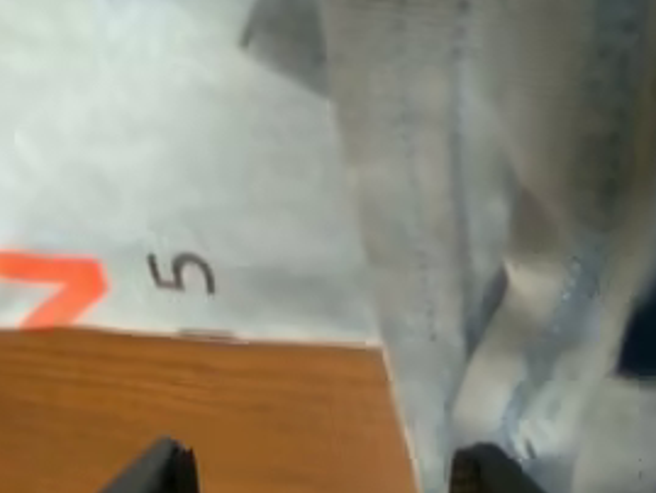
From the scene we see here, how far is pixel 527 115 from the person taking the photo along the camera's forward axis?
10.0 centimetres

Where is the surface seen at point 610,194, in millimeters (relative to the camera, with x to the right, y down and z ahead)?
(37, -7, 103)

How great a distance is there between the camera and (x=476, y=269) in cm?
12.1

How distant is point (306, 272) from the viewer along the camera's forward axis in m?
0.157

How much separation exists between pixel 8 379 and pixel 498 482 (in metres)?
0.201

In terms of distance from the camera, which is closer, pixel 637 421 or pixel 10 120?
pixel 637 421

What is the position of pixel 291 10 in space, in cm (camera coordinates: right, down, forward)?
(-0.5, -3.5, 11.5)

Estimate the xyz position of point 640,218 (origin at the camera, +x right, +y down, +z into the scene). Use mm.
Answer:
(41, -4, 105)

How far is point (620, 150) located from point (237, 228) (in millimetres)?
77

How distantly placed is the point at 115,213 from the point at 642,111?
0.106 meters

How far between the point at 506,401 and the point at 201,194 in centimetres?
6.7

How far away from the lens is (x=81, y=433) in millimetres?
256

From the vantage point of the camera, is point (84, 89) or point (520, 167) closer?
point (520, 167)

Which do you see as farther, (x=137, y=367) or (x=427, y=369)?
(x=137, y=367)

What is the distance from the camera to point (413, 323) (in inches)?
5.08

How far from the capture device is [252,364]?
0.196 meters

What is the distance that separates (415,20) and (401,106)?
0.012 metres

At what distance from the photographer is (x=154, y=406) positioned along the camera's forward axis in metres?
0.228

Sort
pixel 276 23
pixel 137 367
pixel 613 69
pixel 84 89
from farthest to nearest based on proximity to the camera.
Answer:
pixel 137 367, pixel 84 89, pixel 276 23, pixel 613 69

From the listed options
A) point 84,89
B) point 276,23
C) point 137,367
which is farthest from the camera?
point 137,367

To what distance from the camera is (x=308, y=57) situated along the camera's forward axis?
0.119 m

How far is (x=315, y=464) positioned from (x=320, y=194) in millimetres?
107

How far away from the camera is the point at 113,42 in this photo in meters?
0.130
